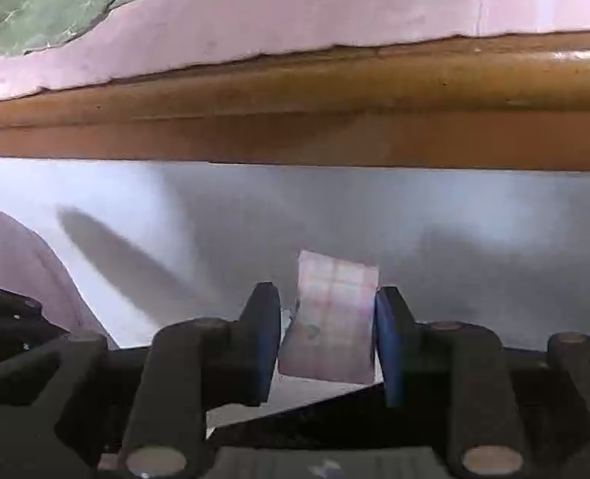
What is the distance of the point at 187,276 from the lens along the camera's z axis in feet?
1.522

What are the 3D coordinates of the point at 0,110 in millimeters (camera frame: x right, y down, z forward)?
(-186, -75, 321)

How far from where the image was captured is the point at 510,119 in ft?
0.598

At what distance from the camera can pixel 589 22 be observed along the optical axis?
0.147m

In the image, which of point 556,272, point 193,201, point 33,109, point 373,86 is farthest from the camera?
point 193,201

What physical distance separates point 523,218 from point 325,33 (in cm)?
12.4

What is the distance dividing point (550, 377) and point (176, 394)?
0.056m

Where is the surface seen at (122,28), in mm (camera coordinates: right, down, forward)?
(-93, -109, 281)

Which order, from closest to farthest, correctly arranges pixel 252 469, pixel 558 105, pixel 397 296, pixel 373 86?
pixel 252 469 < pixel 397 296 < pixel 558 105 < pixel 373 86

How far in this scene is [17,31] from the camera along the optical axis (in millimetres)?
369

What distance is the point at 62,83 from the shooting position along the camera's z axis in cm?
27.9

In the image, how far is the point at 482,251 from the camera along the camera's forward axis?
27.9 centimetres

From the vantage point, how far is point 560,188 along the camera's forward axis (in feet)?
0.722

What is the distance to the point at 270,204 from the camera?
0.325 metres

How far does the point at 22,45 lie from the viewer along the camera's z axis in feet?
1.120

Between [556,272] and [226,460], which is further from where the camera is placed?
[556,272]

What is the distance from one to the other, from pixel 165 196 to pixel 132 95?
128 mm

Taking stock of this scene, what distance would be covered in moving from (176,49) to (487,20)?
0.447 ft

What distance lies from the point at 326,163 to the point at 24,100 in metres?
0.186

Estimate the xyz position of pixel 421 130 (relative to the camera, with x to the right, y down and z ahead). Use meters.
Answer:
(0.047, -0.040, 0.206)

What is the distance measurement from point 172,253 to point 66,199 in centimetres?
10.7

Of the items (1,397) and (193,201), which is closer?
(1,397)

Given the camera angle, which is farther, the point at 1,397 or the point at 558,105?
the point at 558,105
